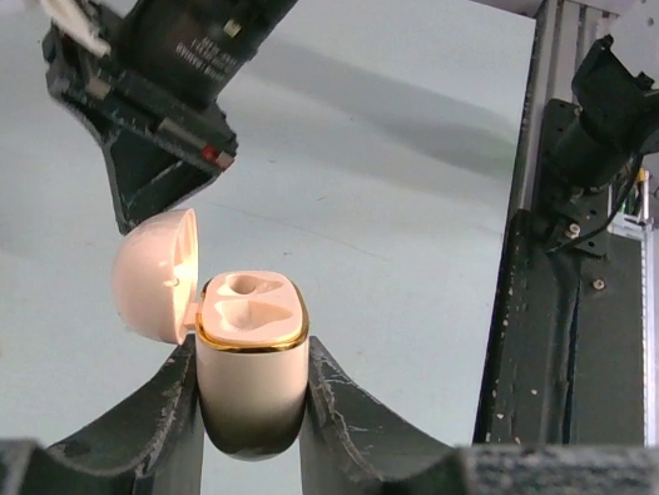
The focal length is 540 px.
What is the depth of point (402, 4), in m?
0.67
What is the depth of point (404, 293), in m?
0.47
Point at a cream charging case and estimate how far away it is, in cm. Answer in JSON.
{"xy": [246, 317], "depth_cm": 10.6}
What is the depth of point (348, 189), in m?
0.52
